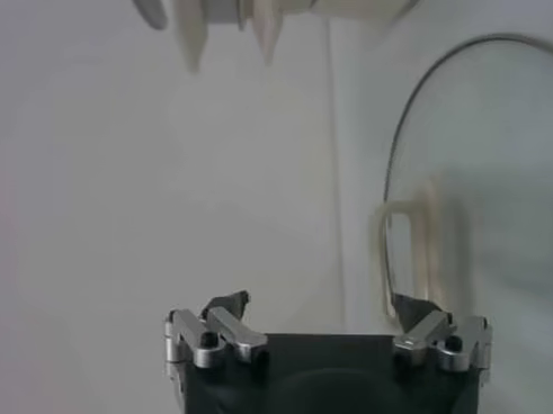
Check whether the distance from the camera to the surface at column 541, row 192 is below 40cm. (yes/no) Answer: yes
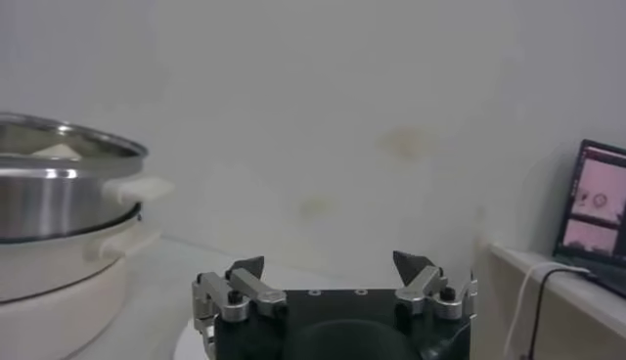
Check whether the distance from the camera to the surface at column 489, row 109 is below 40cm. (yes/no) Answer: no
